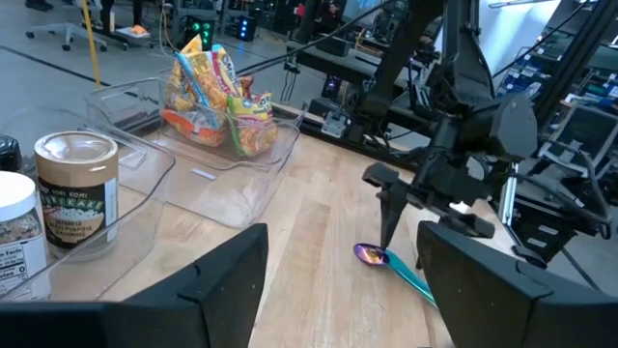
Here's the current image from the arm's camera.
If both were identical tools, which would look smaller to this wrist camera, the spoon located at (377, 256) or the jar located at (22, 242)?
the spoon

If this photo were rotated a quarter turn counterclockwise, would the jar located at (22, 242) end up below or above the spoon located at (377, 256)?
below

Trading the positions of the jar located at (22, 242) and the spoon located at (377, 256), which of them, the spoon located at (377, 256) or the jar located at (22, 242), moves to the right?
the jar

If the camera's near clipping plane were pushed steadily outward, which of the jar located at (22, 242) or the spoon located at (377, 256) would get clipped first?
the jar

